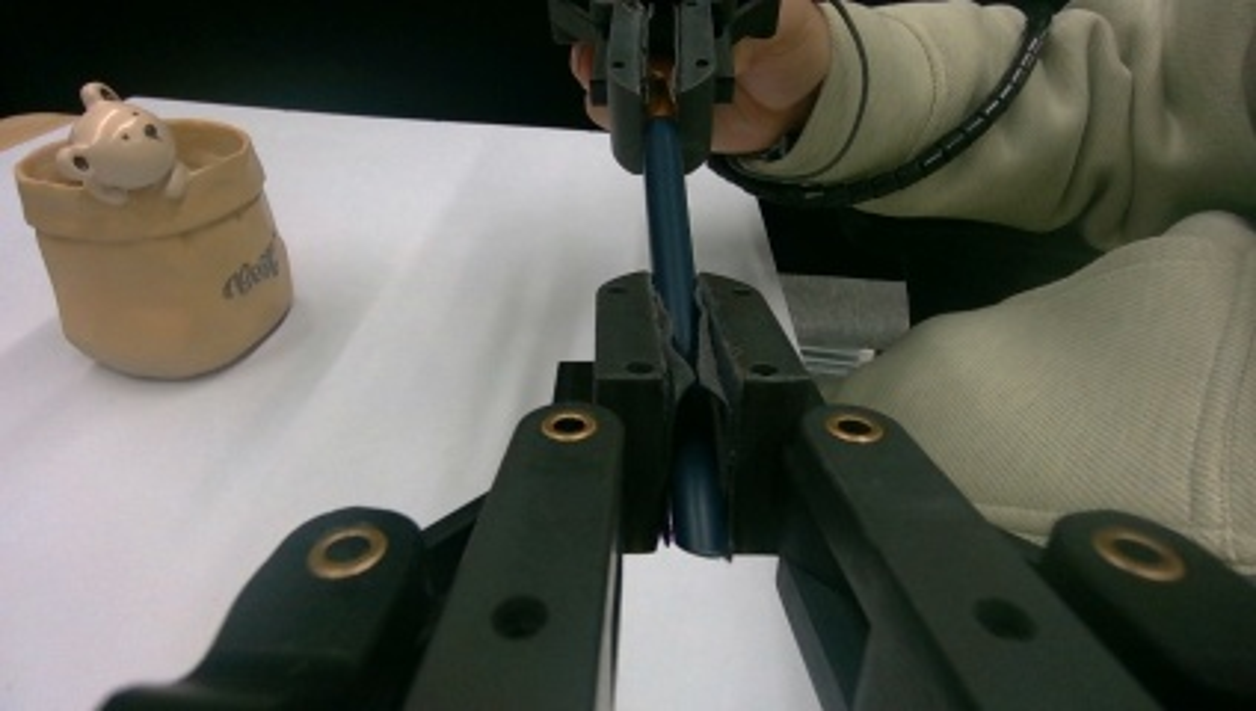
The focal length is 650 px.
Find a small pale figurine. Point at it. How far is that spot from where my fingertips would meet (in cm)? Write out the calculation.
Where the fingertips would meet: at (685, 367), depth ≈ 11.2 cm
Small pale figurine: at (117, 140), depth ≈ 20.1 cm
Ahead = object depth − fingertip depth = 20.1 − 11.2 = 8.9 cm
Right of the fingertips ≈ -17.1 cm
Down from the fingertips ≈ -7.0 cm
Straight-line distance = √(ahead² + right² + down²) = √(8.9² + (-17.1)² + (-7.0)²) = 20.5 cm
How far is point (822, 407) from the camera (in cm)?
8.2
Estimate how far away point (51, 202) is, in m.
0.213
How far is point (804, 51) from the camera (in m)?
0.253
